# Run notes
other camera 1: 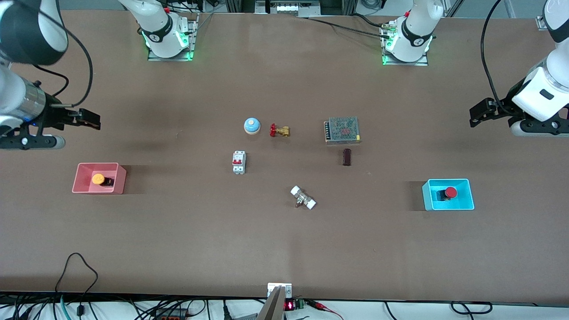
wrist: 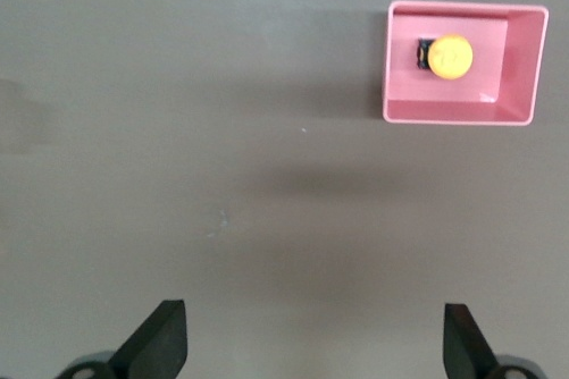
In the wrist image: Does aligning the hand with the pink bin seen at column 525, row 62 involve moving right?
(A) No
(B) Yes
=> B
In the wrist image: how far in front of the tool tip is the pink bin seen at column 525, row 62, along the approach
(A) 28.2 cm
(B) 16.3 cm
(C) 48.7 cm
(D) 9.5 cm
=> A
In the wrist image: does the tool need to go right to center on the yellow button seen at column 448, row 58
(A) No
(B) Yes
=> B
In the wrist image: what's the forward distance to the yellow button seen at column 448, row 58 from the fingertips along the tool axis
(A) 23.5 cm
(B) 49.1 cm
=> A
